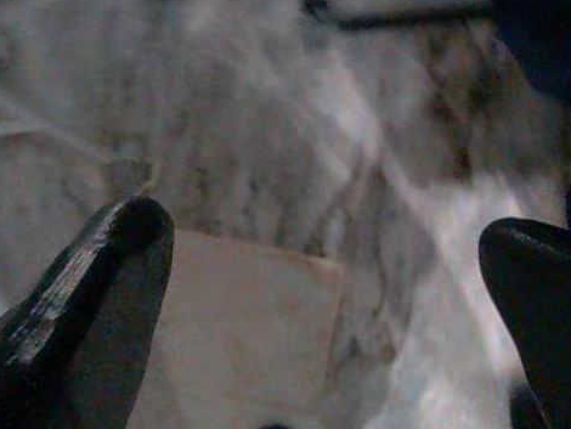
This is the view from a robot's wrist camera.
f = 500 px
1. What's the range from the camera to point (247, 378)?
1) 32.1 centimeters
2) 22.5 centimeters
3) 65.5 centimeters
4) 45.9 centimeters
3) 65.5 centimeters
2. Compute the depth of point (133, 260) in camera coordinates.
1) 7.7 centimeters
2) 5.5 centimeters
1) 7.7 centimeters
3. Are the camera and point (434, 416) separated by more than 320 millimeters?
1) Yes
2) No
1) Yes
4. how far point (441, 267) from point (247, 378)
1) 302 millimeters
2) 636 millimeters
1) 302 millimeters
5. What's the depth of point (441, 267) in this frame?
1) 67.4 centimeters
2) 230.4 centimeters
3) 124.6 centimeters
1) 67.4 centimeters
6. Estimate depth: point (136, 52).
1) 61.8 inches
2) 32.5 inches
2) 32.5 inches
